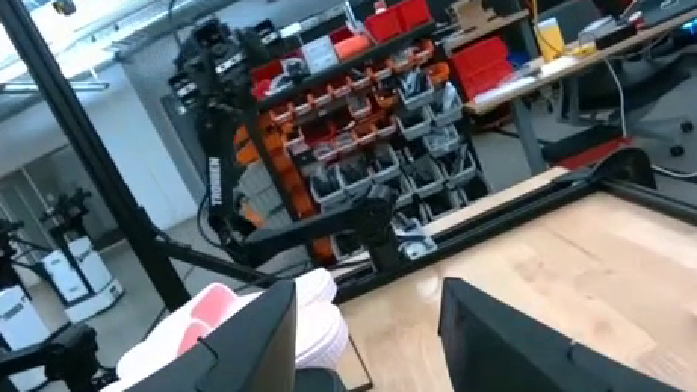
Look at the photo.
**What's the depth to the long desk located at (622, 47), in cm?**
236.5 centimetres.

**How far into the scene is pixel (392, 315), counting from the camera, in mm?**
737 millimetres.

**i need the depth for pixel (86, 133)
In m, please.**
0.750 metres.

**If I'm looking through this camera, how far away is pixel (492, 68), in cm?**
265.5 centimetres.

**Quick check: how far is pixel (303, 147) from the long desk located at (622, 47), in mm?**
1601 millimetres.

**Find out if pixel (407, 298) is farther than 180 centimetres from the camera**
No.

